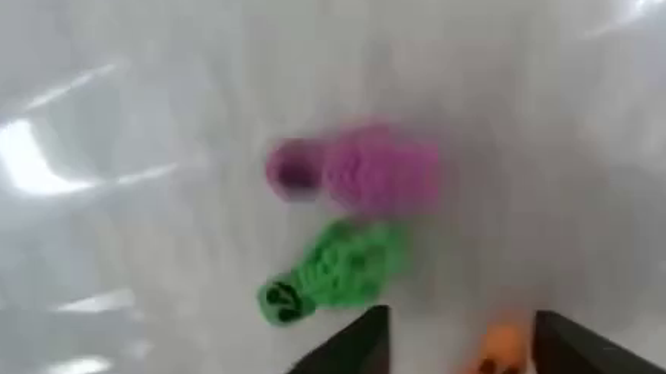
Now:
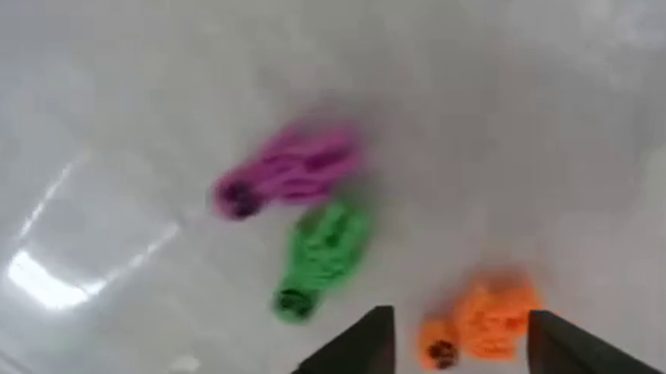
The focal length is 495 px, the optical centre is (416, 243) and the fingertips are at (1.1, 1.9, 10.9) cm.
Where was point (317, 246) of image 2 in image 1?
[339, 258]
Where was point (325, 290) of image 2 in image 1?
[320, 306]
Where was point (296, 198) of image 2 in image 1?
[344, 198]
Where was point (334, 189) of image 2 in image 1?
[386, 206]
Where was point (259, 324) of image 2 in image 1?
[237, 307]
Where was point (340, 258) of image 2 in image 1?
[354, 283]
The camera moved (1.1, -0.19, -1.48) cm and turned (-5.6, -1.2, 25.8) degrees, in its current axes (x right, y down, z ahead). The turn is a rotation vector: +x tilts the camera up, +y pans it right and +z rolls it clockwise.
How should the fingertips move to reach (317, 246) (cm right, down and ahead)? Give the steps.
Match in image 1: (339, 258)
Lens distortion: small
Corrected for the turn = (339, 258) rotated by (5.6, 1.2, -25.8) degrees = (353, 241)
Disparity in x = 353 - 317 = 36 px
Pixels from centre = 353 - 416 = -63 px
Depth = (focal length · move right - pixels from centre · move ahead) / disparity = (495 · 1.1 - (-63) · (-1.48)) / 36 = (544.5 - 93.24) / 36 = 451.26 / 36 = 12.5 cm
Right of the camera = (x - centre x) · depth / focal length = (317 - 416) · 12.5 / 495 = -2.5 cm
Down from the camera = (y - centre y) · depth / focal length = (246 - 243) · 12.5 / 495 = 0.1 cm
From the fingertips = (right, down, depth) - fingertips = (-2.5, 0.1, 12.5) - (1.1, 1.9, 10.9) = (-3.6, -1.8, 1.6) cm
Between the fingers? no
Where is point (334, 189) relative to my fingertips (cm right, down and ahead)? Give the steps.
Match in image 1: (386, 206)
Lens distortion: small
Corrected for the turn = (386, 206) rotated by (5.6, 1.2, -25.8) degrees = (372, 173)
Disparity in x = 372 - 334 = 38 px
Pixels from centre = 372 - 416 = -44 px
Depth = (focal length · move right - pixels from centre · move ahead) / disparity = (495 · 1.1 - (-44) · (-1.48)) / 38 = (544.5 - 65.12) / 38 = 479.38 / 38 = 12.6 cm
Right of the camera = (x - centre x) · depth / focal length = (334 - 416) · 12.6 / 495 = -2.1 cm
Down from the camera = (y - centre y) · depth / focal length = (189 - 243) · 12.6 / 495 = -1.4 cm
From the fingertips = (right, down, depth) - fingertips = (-2.1, -1.4, 12.6) - (1.1, 1.9, 10.9) = (-3.2, -3.3, 1.7) cm
Between the fingers? no
